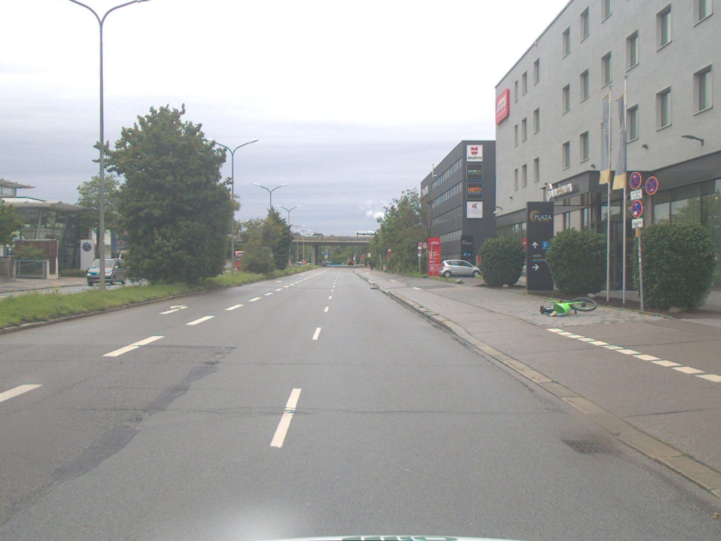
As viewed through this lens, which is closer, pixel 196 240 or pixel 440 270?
pixel 196 240

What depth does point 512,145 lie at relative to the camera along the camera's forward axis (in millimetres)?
55654

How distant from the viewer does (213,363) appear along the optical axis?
1118 cm

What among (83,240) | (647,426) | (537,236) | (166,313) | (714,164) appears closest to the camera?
(647,426)

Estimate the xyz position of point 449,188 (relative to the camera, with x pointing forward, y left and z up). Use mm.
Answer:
(76943, -9489, 8252)

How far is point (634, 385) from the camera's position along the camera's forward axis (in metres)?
8.80

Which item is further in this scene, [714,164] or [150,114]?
[150,114]

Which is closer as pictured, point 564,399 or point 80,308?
point 564,399

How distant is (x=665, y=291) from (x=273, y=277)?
55.9m

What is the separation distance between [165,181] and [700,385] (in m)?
28.1

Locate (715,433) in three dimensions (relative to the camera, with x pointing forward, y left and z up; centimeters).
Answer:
(645, -314, -137)

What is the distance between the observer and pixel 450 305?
23.9 m

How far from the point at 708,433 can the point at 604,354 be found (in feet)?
16.2

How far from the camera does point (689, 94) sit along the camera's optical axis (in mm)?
27268

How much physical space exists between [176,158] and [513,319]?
19849mm

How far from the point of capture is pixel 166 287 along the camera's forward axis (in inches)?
1236

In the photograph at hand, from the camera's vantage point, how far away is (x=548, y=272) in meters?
30.3

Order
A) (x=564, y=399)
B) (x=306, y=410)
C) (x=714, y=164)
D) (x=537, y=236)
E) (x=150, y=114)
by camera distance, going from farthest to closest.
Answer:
(x=150, y=114), (x=537, y=236), (x=714, y=164), (x=564, y=399), (x=306, y=410)

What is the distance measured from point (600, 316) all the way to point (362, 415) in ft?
36.3

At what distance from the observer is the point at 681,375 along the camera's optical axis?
9.21m

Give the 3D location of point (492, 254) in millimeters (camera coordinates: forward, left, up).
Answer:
(39115, -7122, 855)

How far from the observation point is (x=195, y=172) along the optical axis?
33.4m

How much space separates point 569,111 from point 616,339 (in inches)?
1220
